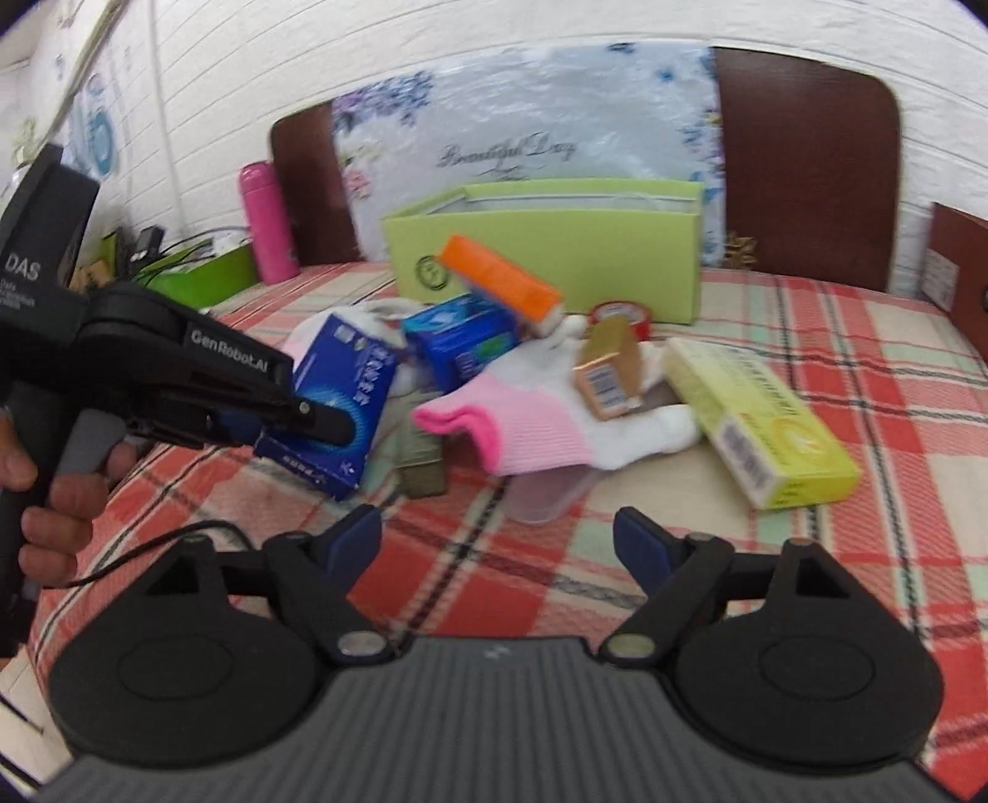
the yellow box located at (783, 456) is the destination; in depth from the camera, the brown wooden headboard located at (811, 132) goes closer
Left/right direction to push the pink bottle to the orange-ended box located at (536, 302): right.
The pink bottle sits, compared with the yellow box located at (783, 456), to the left in the photo.
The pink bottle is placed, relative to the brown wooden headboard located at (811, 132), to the left in this shot.
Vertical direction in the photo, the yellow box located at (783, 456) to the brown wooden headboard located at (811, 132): up.
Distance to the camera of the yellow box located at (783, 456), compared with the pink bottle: closer.
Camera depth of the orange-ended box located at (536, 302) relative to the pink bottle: closer.
